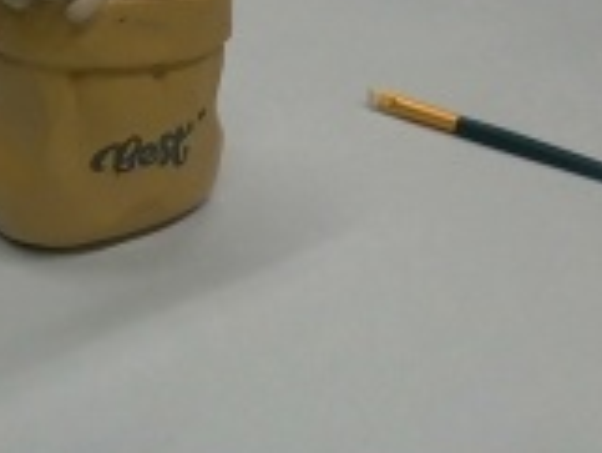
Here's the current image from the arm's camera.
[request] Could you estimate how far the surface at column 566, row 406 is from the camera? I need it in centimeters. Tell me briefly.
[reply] Approximately 21.9 cm.
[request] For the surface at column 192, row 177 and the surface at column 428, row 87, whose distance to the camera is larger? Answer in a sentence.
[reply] I think the surface at column 428, row 87.
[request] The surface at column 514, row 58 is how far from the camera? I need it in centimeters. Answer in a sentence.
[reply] That's 44.3 cm.
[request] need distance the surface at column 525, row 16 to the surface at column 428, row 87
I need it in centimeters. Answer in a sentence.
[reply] I get 15.1 cm.
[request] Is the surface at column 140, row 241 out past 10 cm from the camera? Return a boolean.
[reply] True
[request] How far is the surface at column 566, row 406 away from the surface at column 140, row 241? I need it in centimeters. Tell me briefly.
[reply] approx 13.5 cm
